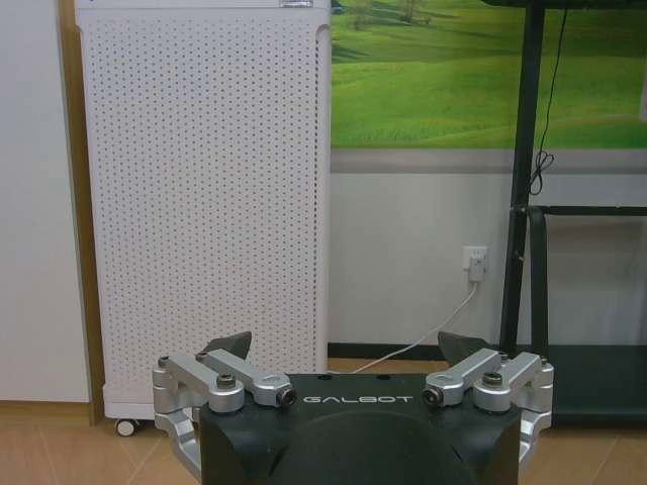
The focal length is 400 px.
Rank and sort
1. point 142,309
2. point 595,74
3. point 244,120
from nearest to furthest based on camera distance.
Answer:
point 244,120 → point 142,309 → point 595,74

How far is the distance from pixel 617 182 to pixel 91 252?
1.648 metres

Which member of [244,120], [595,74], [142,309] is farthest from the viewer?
[595,74]

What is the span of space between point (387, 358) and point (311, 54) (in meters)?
1.063

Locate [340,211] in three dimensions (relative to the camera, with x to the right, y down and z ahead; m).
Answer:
(0.051, -0.128, 1.415)

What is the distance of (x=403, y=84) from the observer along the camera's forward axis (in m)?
1.337

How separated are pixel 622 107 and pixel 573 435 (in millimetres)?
1060

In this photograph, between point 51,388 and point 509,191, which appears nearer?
point 51,388

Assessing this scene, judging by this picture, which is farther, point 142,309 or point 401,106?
point 401,106

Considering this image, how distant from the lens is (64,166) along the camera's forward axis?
927 mm

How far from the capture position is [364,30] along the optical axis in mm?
1317

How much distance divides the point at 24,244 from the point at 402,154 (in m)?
1.129

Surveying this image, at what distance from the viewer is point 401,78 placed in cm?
133.4

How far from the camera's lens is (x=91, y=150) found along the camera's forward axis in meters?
0.896

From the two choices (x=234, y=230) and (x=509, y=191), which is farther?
(x=509, y=191)

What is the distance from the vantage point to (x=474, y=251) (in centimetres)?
140.7

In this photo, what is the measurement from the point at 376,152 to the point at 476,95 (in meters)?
0.382

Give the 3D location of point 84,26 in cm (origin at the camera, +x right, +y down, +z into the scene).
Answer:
(-52.3, -48.0, 85.2)

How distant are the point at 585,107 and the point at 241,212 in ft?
3.964

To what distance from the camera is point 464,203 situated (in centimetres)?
138.9

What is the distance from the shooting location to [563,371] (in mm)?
1212

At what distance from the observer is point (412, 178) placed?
1384 mm

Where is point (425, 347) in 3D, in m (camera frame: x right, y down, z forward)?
(0.369, 0.370, 1.474)
